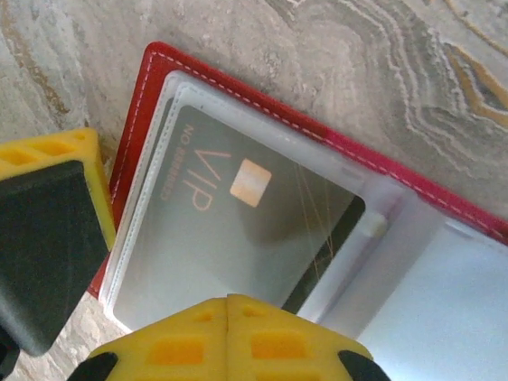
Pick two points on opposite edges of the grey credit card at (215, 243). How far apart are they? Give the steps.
True size ≈ 5.6 cm
Opposite edges: (146, 207), (307, 292)
Apparent size = sqrt((307 - 146)^2 + (292 - 207)^2) = 182 px
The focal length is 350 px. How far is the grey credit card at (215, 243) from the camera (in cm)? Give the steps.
Distance from the camera = focal length * true size / apparent size = 350 * 5.6 / 182 = 10.8 cm
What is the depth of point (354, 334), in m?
0.094
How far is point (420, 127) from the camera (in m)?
0.082
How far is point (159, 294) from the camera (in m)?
0.122
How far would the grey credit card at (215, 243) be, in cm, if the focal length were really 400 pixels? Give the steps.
Distance from the camera = focal length * true size / apparent size = 400 * 5.6 / 182 = 12.3 cm
